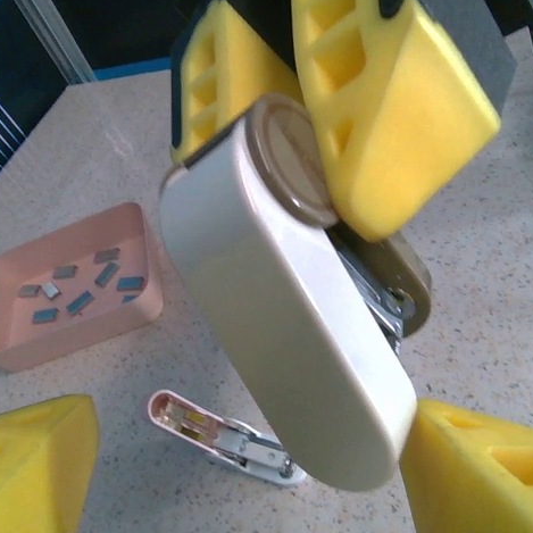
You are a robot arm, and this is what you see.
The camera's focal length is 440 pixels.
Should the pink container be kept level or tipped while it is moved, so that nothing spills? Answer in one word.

Level

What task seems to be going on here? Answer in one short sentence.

A pale, rounded device is being held up by yellow gripper fingers above a speckled counter.

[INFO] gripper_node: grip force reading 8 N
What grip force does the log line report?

8 N

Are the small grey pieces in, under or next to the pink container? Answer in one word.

In

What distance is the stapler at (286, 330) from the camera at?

0.072 m.

